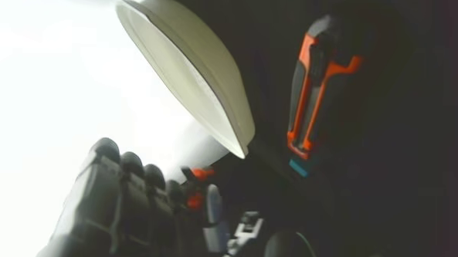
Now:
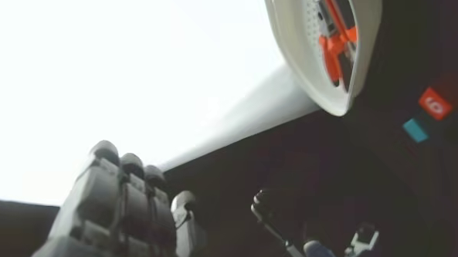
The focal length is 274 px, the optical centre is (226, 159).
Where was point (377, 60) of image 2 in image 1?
[256, 108]
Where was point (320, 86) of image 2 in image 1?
[226, 132]
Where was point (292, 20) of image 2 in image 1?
[184, 80]
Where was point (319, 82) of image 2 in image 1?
[224, 129]
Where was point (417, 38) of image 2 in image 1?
[271, 90]
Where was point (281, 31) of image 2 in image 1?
[178, 91]
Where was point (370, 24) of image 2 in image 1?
[231, 85]
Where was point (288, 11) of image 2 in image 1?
[178, 74]
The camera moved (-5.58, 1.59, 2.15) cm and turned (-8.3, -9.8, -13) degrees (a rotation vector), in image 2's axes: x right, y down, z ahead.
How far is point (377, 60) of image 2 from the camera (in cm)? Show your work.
In image 1: (256, 108)
Lens distortion: too large to triangulate
Depth by eye ≈ 28.3 cm
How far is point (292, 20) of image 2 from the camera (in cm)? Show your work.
In image 1: (184, 80)
Lens distortion: too large to triangulate
Depth by eye ≈ 39.6 cm
